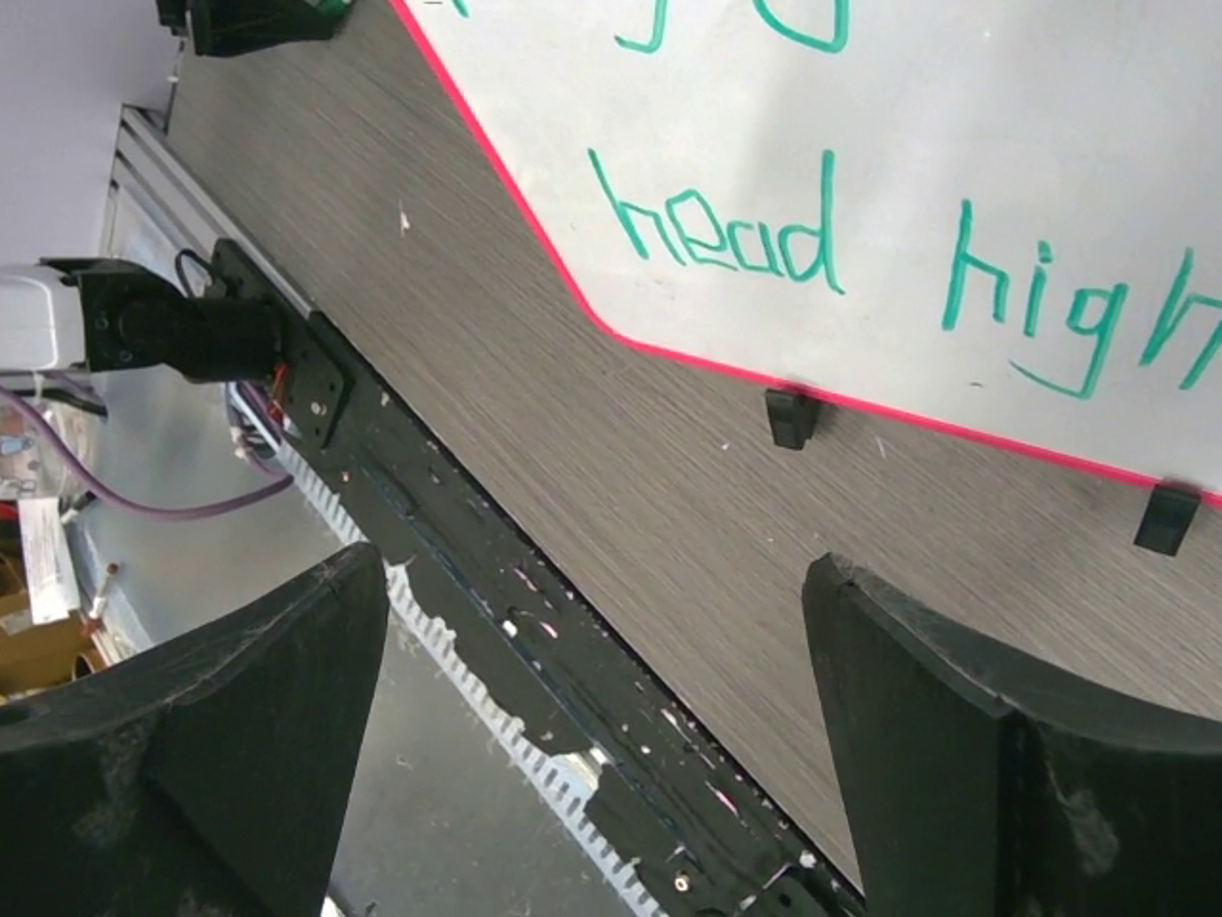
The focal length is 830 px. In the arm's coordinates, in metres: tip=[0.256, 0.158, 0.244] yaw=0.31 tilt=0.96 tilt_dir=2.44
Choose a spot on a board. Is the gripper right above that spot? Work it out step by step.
Board: pixel (1039, 224)
Where the gripper would land: (949, 464)
Offset right in the picture ~ 0.050 m
Offset up in the picture ~ 0.073 m
Picture right, in the arm's axes = (cos(yaw), sin(yaw)) = (cos(0.31), sin(0.31)) = (0.952, 0.305)
Picture up, in the arm's axes = (-sin(yaw), cos(yaw)) = (-0.305, 0.952)
Move = offset right * picture right + offset up * picture up = 0.050 * (0.952, 0.305) + 0.073 * (-0.305, 0.952) = (0.025, 0.085) m
Target = tip + move = (0.256, 0.158) + (0.025, 0.085) = (0.281, 0.243) m
Distance to move = sqrt(0.025**2 + 0.085**2) = 0.089 m
Lined up (within 0.02 m)? 0.089 >= 0.02, so no
